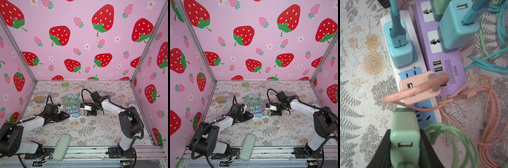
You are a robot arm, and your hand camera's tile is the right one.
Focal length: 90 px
Euclidean the purple strip at pixel <459, 61>–the point at <489, 123>: 11 cm
Euclidean the green plug at pixel <404, 145>–the blue charger at pixel <400, 50>: 8 cm
Euclidean the white power strip at pixel <396, 71>–the point at <341, 124>: 13 cm
Euclidean the point at <453, 64>–the point at <454, 36>: 5 cm
